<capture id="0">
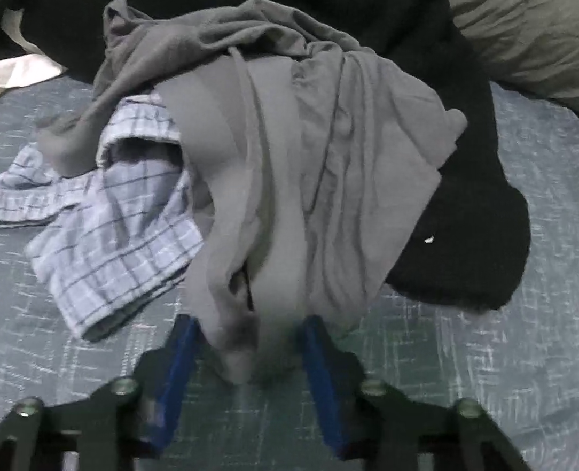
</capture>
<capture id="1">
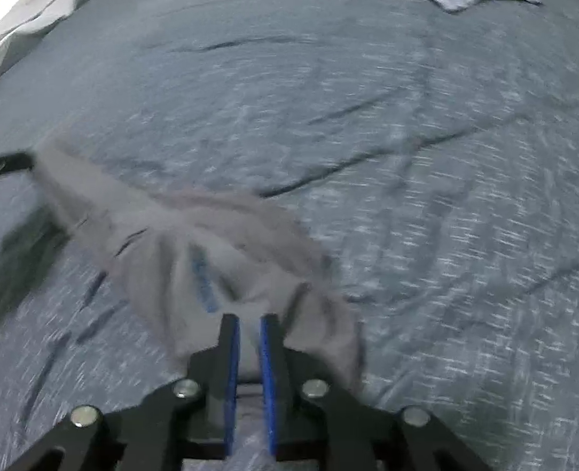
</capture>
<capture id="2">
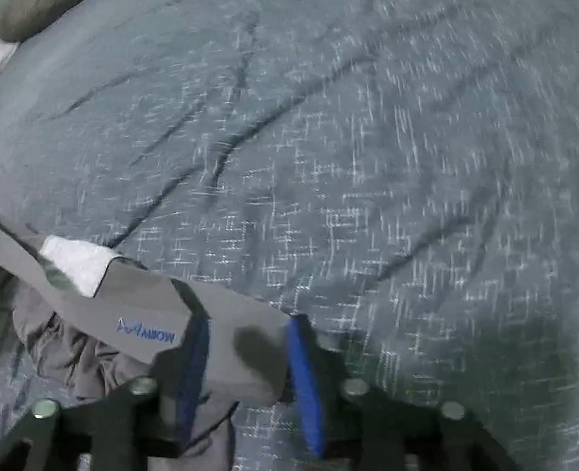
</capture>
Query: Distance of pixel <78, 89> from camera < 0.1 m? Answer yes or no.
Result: no
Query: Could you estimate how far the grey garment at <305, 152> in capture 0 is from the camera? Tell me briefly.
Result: The grey garment at <305, 152> in capture 0 sits about 0.139 m away.
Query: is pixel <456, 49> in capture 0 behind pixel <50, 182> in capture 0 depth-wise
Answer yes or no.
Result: yes
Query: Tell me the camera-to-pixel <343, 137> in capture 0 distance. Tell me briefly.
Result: 0.152 m from the camera.
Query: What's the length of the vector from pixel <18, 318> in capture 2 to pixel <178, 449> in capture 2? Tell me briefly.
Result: Roughly 0.247 m in a straight line.
